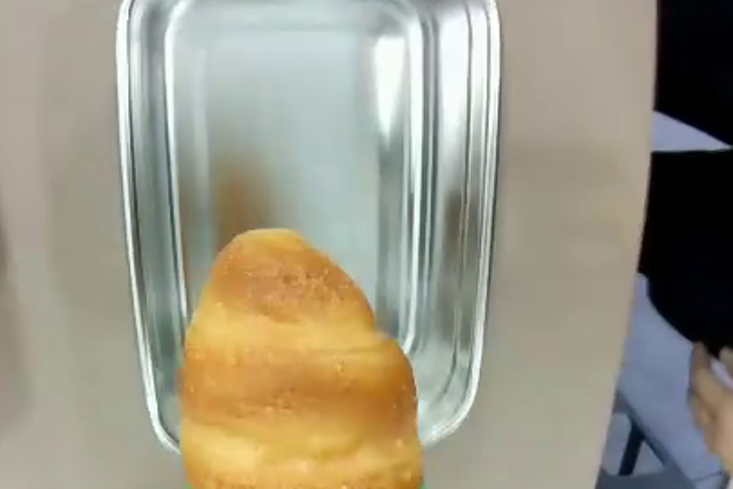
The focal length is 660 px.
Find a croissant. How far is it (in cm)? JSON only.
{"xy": [299, 404], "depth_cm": 10.7}
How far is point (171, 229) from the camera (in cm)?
25.4
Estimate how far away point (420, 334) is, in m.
0.282
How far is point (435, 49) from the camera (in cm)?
23.8
